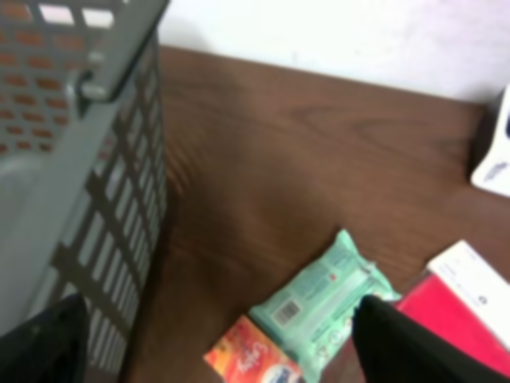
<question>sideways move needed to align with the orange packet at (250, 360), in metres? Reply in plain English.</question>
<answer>Just about 0.026 metres right.</answer>
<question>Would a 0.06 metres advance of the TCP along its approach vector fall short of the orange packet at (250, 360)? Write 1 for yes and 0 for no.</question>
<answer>1</answer>
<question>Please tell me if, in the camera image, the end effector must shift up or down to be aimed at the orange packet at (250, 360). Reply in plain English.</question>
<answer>It has to go down to point at the orange packet at (250, 360).</answer>
